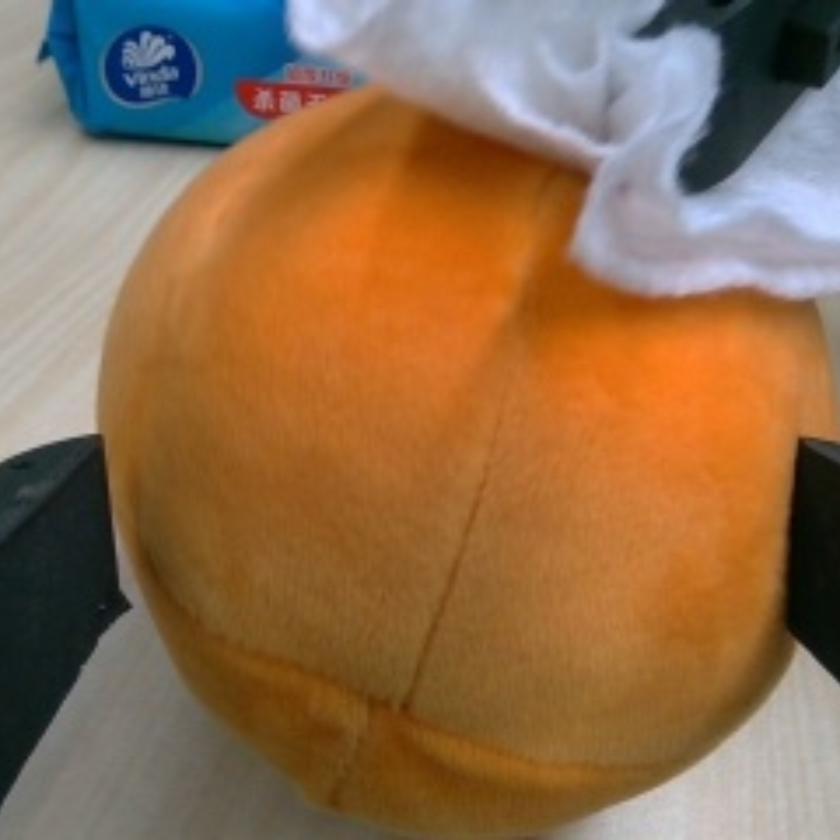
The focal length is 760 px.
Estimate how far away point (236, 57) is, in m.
0.275
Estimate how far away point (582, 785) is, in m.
0.089
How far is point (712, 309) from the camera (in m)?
0.088
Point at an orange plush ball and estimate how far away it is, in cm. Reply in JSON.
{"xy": [449, 446], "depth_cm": 7.1}
